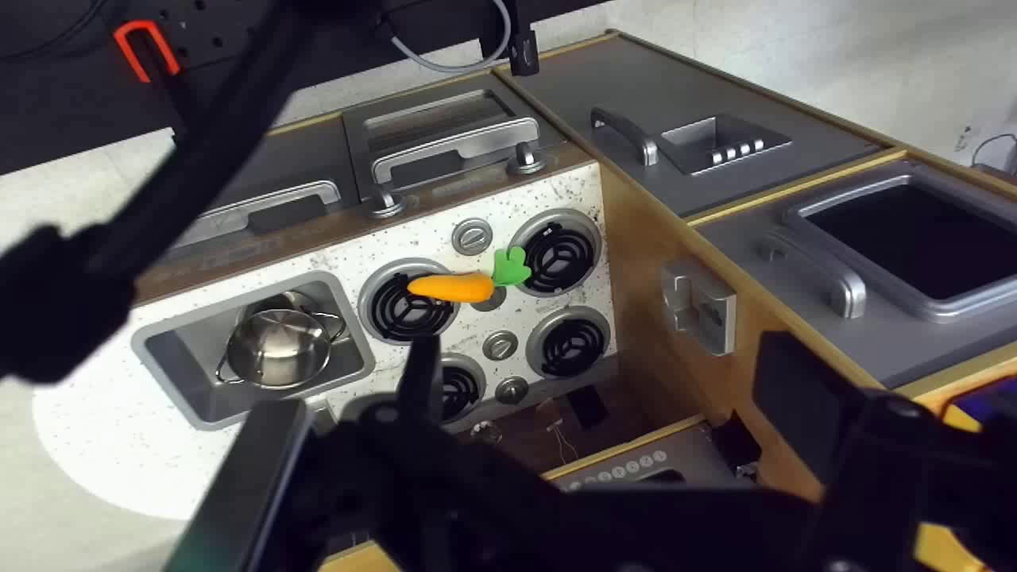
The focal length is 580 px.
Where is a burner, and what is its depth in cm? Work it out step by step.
Location: (411, 316)
Edges: (375, 293), (437, 333)
Apparent size = sqrt((437 - 375)^2 + (333 - 293)^2) = 74 px
Actual size: about 10.3 cm
Depth = focal length * actual size / apparent size = 580 * 10.3 / 74 = 80.7 cm
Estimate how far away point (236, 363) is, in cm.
76.8
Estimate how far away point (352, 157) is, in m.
0.94
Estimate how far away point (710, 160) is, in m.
0.69
